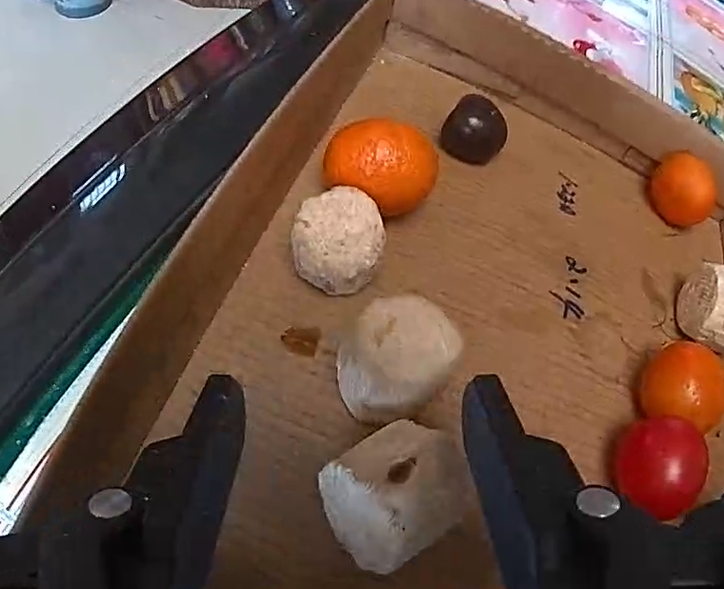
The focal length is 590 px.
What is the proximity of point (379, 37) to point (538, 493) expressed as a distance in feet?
0.686

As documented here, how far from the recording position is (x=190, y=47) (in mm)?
1287

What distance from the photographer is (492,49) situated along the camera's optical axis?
0.769 feet

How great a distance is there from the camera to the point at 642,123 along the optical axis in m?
0.234

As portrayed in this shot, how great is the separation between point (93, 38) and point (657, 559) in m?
1.507

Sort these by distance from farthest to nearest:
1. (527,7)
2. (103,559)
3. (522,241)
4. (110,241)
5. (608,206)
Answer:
(527,7) → (608,206) → (522,241) → (110,241) → (103,559)

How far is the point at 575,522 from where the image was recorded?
0.076 m

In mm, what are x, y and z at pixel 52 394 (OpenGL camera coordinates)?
(-83, -28, -141)

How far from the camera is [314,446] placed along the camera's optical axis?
0.148 meters

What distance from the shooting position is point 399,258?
0.611 ft

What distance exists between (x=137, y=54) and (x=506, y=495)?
4.616 ft

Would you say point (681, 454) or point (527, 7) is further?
point (527, 7)

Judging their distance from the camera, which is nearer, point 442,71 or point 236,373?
point 236,373

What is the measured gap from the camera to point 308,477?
144 mm

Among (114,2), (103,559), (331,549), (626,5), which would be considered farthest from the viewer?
(114,2)

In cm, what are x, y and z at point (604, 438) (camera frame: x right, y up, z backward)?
(7.7, -4.7, -17.2)

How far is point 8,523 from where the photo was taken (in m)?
0.118

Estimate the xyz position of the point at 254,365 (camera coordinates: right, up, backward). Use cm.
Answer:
(-2.9, -1.9, -15.5)

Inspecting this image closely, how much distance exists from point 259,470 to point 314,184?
0.317 feet

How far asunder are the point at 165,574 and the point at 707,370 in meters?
0.167

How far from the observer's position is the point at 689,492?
14.5cm

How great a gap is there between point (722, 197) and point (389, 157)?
184mm

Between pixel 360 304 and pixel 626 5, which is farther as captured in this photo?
pixel 626 5
